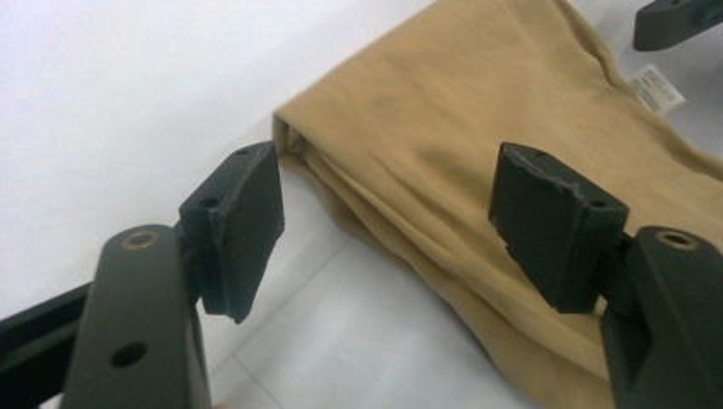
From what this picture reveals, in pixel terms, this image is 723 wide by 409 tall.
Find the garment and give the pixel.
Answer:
(476, 128)

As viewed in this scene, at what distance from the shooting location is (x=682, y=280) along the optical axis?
60 mm

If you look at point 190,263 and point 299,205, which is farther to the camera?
point 299,205

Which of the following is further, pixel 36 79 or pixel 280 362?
pixel 36 79

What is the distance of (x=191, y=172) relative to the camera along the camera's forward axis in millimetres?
151

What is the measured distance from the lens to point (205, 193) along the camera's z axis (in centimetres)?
7.8

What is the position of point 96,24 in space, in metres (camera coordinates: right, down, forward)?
(-0.128, -0.087, 0.177)

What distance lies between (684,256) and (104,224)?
169mm

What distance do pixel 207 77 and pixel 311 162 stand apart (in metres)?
0.073

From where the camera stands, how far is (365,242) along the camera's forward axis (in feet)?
0.493

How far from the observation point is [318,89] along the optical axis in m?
0.132

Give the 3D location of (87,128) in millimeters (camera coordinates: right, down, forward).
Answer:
(-114, -32, 153)

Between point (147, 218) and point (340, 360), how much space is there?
0.089 m

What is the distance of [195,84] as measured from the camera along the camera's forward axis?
171 mm

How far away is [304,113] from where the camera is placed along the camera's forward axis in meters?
0.124

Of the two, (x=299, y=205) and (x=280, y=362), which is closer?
(x=280, y=362)

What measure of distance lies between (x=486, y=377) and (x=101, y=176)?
16.6cm

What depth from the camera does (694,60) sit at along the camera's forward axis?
247 millimetres
